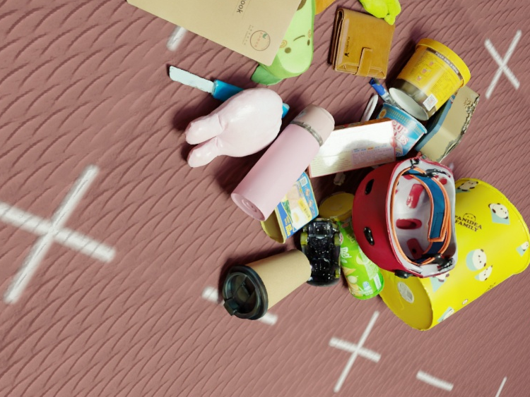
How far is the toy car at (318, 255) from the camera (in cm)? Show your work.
Edges: (320, 217), (320, 286)
Actual size across the view ≈ 12.2 cm
Size in the image = 286 - 217 = 69 px
Focal length ≈ 650 px
Distance from the camera = focal length × actual size / size in the image = 650 × 12.2 / 69 = 114.9 cm
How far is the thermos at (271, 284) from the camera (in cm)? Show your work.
Edges: (221, 297), (311, 272)
Actual size across the view ≈ 15.3 cm
Size in the image = √((311 - 221)² + (297 - 272)²) = 93 px
Distance from the camera = focal length × actual size / size in the image = 650 × 15.3 / 93 = 106.9 cm
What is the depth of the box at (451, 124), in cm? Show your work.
Edges: (471, 88), (428, 158)
Actual size across the view ≈ 15.7 cm
Size in the image = √((471 - 428)² + (158 - 88)²) = 82 px
Distance from the camera = focal length × actual size / size in the image = 650 × 15.7 / 82 = 124.5 cm
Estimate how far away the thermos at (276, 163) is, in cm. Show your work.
Edges: (326, 110), (244, 212)
Actual size across the view ≈ 20.5 cm
Size in the image = √((326 - 244)² + (212 - 110)²) = 131 px
Distance from the camera = focal length × actual size / size in the image = 650 × 20.5 / 131 = 101.7 cm
